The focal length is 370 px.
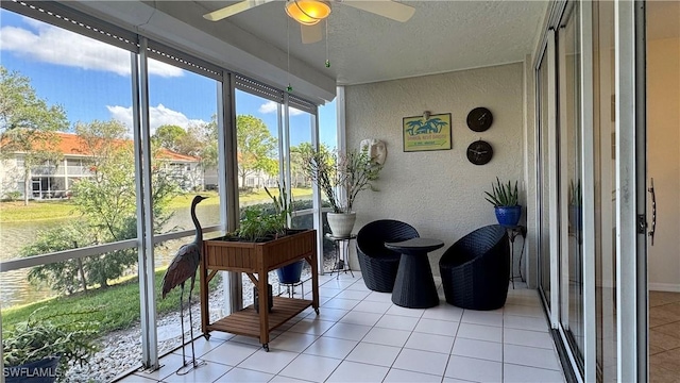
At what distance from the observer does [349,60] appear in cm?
416

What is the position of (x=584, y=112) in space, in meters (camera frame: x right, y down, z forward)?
(1.27, -0.41, 1.93)

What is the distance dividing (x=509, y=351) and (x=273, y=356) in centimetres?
178

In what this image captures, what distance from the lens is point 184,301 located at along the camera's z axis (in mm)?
3242

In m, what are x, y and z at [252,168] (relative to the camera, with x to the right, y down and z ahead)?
(-0.95, -0.25, 3.99)

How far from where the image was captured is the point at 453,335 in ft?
10.2

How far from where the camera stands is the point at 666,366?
7.66 ft

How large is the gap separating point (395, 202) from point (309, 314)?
2007 millimetres

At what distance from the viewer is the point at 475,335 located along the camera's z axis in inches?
122

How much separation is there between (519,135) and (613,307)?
3.28m

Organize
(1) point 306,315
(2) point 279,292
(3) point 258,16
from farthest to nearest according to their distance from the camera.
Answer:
(2) point 279,292, (1) point 306,315, (3) point 258,16

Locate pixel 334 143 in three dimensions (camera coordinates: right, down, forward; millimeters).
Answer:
(-85, -701, 5367)

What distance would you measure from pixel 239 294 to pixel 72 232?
5.68 feet

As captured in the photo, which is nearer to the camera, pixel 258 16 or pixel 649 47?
pixel 649 47

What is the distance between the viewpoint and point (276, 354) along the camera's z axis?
2855 mm

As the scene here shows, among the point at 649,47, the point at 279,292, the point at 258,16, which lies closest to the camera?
the point at 649,47

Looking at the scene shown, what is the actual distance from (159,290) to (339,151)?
10.1 feet

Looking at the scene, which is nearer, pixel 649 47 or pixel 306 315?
pixel 649 47

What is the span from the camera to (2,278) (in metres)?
2.00

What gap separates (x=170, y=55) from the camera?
3.02 metres

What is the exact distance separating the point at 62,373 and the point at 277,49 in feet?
10.3

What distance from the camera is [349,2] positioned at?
2.04 metres
